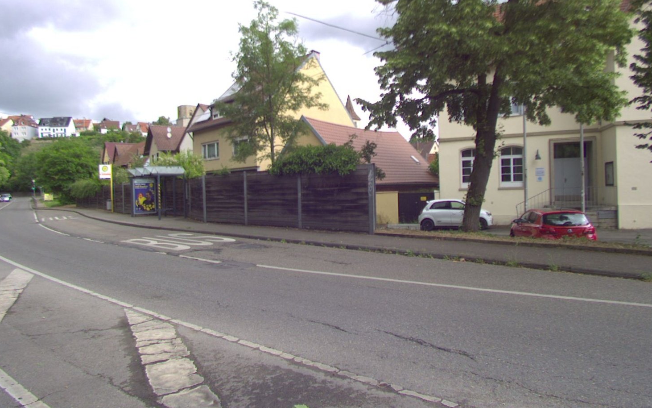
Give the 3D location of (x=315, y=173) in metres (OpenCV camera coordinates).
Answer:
(-0.37, -0.98, 14.81)

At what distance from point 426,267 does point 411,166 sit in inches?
1076

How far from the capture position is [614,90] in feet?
42.1

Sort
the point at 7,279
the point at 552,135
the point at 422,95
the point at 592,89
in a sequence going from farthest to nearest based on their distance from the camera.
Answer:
the point at 552,135
the point at 422,95
the point at 592,89
the point at 7,279

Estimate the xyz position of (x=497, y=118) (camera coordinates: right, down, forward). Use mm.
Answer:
(5075, -2452, 13521)

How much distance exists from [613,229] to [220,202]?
17.3m

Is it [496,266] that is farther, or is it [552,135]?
[552,135]

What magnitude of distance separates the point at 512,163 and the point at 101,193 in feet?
104

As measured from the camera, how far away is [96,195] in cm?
3896

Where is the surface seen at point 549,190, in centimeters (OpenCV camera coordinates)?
(1139, -68, 2365)

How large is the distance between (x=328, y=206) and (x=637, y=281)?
8730 mm

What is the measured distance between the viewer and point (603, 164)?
902 inches

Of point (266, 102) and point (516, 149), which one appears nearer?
point (266, 102)

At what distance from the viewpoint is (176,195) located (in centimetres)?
2457

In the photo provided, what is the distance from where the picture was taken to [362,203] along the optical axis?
13.6 meters

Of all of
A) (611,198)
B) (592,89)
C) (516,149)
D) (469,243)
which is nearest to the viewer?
(469,243)

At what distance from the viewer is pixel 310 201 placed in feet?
49.4

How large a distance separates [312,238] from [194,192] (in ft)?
32.8

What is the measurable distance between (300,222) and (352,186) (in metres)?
2.57

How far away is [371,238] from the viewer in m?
12.6

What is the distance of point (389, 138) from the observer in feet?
123

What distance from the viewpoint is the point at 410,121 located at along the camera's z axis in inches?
594

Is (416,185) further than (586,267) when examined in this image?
Yes
